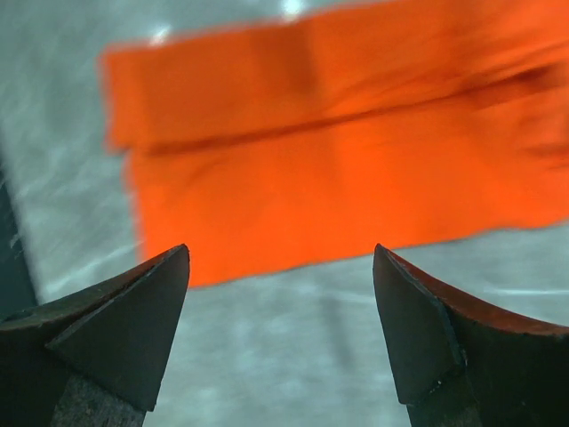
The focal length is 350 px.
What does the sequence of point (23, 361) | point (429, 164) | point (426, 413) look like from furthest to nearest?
point (429, 164), point (426, 413), point (23, 361)

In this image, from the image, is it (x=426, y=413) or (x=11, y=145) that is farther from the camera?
(x=11, y=145)

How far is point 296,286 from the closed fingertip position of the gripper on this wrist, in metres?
0.178

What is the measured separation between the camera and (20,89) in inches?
12.54

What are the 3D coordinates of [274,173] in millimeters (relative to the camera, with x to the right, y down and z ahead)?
(-15, -33, 311)

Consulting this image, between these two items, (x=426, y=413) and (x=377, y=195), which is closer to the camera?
(x=426, y=413)

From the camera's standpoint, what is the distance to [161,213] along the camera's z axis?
1.039ft

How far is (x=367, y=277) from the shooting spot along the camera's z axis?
12.53 inches

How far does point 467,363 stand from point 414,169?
0.837ft

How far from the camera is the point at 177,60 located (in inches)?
12.28

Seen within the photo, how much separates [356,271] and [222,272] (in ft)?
0.398

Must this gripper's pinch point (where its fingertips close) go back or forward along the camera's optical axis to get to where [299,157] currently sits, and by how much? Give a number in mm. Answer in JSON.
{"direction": "forward", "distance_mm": 160}

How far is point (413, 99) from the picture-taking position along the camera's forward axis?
0.302 m

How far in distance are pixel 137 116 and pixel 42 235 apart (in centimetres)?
14.3

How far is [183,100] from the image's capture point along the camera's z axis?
31.0 cm

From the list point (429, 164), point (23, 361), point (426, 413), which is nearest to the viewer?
point (23, 361)

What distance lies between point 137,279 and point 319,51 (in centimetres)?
26.6

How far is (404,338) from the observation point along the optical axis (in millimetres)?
107

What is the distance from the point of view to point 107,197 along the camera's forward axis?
0.320 meters

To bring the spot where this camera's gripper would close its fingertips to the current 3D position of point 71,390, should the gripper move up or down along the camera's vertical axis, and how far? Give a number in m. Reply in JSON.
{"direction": "down", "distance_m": 0.019}

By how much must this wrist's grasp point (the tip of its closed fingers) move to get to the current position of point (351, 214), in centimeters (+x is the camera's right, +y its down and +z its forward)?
(5.9, -1.6, 16.3)

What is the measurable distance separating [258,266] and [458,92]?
9.11 inches

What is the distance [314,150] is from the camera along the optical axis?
1.012ft

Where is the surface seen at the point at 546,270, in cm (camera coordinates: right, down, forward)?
(23.3, 5.4, 31.5)

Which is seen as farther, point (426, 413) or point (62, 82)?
point (62, 82)

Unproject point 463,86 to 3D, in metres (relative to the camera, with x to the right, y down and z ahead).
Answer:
(0.149, -0.108, 0.298)

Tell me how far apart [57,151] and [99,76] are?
0.262 feet
